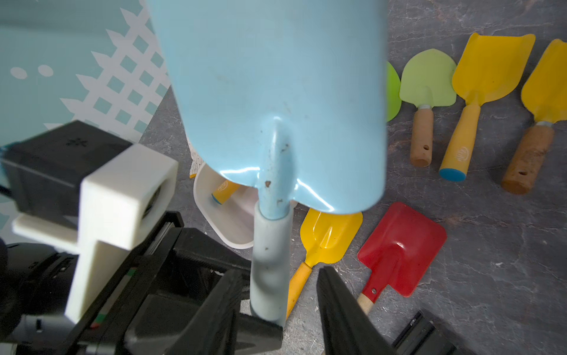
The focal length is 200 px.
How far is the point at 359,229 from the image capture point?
0.926 ft

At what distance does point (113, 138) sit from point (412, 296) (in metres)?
0.319

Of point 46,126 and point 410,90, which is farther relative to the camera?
point 46,126

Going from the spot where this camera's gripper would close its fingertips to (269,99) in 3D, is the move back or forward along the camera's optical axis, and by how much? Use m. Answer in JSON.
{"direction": "back", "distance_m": 0.025}

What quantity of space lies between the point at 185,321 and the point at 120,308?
0.035 m

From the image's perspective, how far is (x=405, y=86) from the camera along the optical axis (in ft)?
1.016

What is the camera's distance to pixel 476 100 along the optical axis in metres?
0.268

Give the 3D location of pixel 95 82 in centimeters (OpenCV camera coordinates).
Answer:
(-44.4, -20.0, 47.8)

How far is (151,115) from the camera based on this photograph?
567mm

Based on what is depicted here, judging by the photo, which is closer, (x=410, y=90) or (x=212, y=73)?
(x=212, y=73)

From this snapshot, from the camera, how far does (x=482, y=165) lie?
0.253 metres

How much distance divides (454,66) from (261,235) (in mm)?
381

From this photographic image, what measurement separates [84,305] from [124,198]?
73mm

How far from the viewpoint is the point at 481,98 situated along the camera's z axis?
27.0 cm

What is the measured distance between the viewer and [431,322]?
214 millimetres

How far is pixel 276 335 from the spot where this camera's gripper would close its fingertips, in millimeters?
44

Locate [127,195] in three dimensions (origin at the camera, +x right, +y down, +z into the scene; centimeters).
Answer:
(-5.9, 0.8, 7.7)

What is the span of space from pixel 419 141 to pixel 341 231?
150 millimetres

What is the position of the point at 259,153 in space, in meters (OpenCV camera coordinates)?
(-0.008, -0.007, 0.081)

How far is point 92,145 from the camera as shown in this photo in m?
0.081

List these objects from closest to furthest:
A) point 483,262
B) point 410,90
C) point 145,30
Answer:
point 483,262 < point 410,90 < point 145,30

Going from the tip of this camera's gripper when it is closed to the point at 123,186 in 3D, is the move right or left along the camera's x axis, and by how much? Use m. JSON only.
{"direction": "left", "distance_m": 0.062}

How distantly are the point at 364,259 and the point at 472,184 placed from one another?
0.162 meters

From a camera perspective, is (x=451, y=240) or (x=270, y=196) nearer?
(x=270, y=196)

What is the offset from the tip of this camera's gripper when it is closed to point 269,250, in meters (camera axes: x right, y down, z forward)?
(-0.005, -0.014, 0.003)

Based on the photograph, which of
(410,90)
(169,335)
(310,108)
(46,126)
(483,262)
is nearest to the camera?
(310,108)

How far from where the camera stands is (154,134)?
53.1 cm
